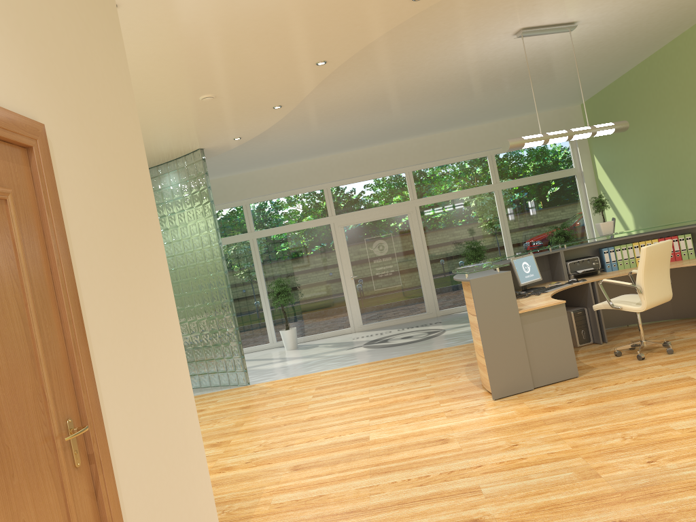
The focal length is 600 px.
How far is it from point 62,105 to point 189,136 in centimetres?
548

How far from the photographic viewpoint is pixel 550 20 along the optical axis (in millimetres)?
6308

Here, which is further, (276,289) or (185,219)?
(276,289)

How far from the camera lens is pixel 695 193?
828 cm

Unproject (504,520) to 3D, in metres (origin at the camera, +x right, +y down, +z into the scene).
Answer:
(0.80, 1.32, 3.06)

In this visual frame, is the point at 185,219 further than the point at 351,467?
Yes

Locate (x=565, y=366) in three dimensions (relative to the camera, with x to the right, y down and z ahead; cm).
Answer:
(196, 95, 544)

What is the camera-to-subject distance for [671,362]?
535cm

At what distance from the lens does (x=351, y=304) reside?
39.1 feet

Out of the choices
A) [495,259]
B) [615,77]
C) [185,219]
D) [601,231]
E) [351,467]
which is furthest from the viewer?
[615,77]

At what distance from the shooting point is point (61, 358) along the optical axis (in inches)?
76.6

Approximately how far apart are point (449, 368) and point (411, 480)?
10.5 ft

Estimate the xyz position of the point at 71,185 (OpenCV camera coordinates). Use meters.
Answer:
(-1.02, -0.28, 2.22)

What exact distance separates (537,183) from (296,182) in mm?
4720

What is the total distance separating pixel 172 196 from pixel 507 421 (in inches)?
238

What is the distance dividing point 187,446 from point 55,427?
1140 mm

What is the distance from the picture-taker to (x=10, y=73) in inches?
77.1

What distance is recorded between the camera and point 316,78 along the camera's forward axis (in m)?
6.23

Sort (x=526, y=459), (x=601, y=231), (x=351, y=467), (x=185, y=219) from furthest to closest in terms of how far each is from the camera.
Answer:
1. (x=185, y=219)
2. (x=601, y=231)
3. (x=351, y=467)
4. (x=526, y=459)

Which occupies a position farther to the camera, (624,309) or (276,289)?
(276,289)

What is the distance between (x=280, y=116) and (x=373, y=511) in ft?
17.2

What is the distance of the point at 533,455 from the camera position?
12.6 ft

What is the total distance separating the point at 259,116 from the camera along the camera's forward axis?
7.28 m
